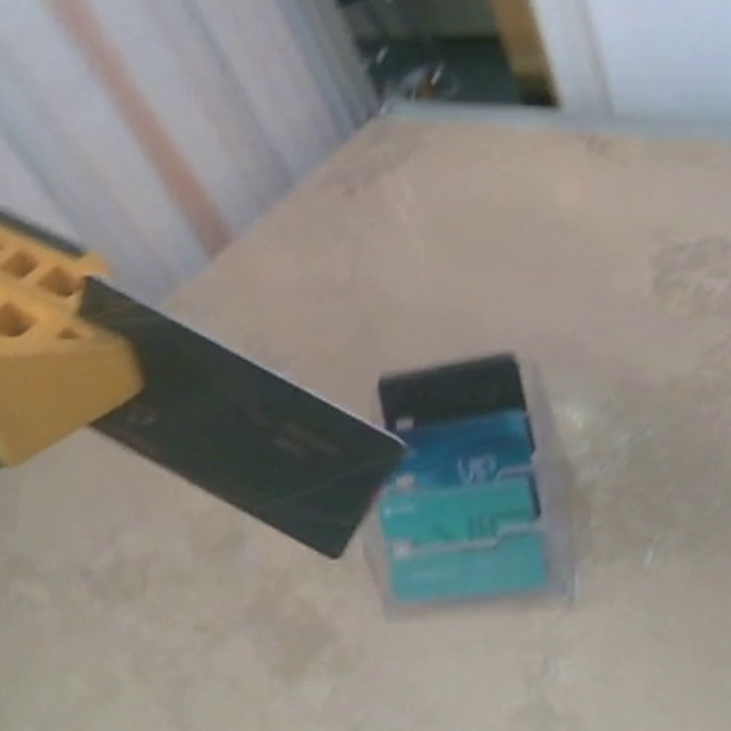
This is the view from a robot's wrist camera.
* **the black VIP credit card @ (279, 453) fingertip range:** 110 mm
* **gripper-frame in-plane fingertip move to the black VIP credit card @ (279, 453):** left by 29 mm, down by 51 mm
